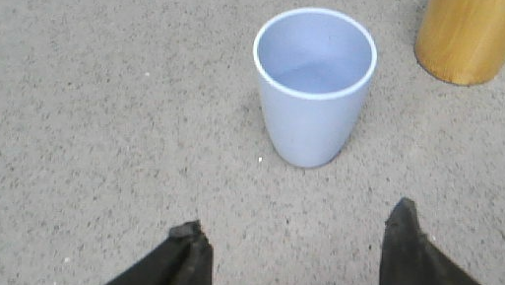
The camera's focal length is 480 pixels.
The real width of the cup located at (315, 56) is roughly 2.8 inches.
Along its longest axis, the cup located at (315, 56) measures 4.3 inches.
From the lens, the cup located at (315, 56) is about 13.8 inches away.
